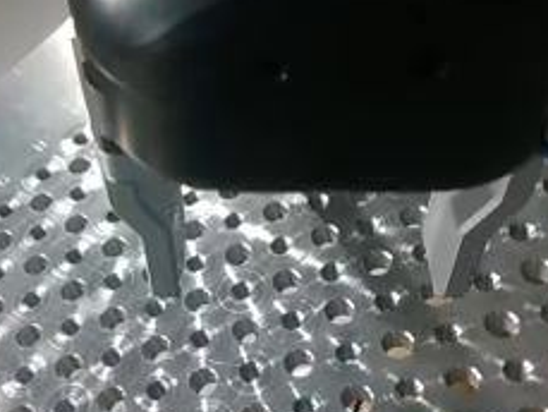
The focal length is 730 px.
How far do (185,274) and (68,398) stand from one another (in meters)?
0.053

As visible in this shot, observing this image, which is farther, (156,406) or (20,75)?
(20,75)

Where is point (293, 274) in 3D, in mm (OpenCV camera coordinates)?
(6, 21, 226)

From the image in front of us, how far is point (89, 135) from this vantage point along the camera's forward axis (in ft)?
0.934

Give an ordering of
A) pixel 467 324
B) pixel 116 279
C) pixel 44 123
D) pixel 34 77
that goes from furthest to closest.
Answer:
pixel 34 77, pixel 44 123, pixel 116 279, pixel 467 324

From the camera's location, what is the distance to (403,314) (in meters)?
0.209

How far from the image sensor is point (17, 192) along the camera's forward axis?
0.899 ft

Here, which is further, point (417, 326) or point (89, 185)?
point (89, 185)

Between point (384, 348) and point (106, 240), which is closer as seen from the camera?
point (384, 348)

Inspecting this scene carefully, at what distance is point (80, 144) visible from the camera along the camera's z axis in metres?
0.283

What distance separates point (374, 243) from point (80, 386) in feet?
0.329

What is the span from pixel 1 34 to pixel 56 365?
185mm

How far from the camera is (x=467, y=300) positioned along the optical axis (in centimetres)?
20.7

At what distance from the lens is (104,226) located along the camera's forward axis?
0.254 m

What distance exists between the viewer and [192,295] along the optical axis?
0.750ft

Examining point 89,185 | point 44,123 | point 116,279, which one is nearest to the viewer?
point 116,279

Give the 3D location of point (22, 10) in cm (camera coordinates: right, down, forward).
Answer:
(-11.9, -9.2, 35.1)

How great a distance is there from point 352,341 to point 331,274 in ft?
0.079

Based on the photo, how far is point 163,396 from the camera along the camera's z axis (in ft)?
0.684

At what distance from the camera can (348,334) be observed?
20.9cm

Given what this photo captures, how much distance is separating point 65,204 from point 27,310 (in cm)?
4.4

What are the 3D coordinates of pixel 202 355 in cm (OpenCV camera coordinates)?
(-2.1, 4.5, 21.4)

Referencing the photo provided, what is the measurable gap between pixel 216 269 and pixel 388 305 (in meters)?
0.057
